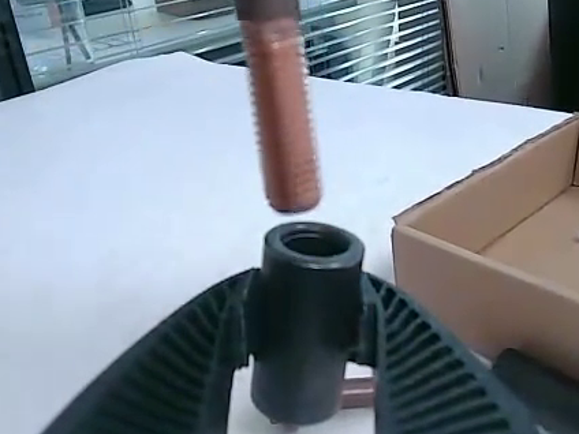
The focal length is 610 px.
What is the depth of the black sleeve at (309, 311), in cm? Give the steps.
Actual size ~ 4.1 cm
Edges: (304, 221), (316, 421)
Size in the image = sqrt((316 - 304)**2 + (421 - 221)**2) = 200 px
Distance from the camera = focal length * actual size / size in the image = 610 * 4.1 / 200 = 12.5 cm
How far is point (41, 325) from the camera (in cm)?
29.6
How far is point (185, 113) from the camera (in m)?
0.590
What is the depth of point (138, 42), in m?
1.048
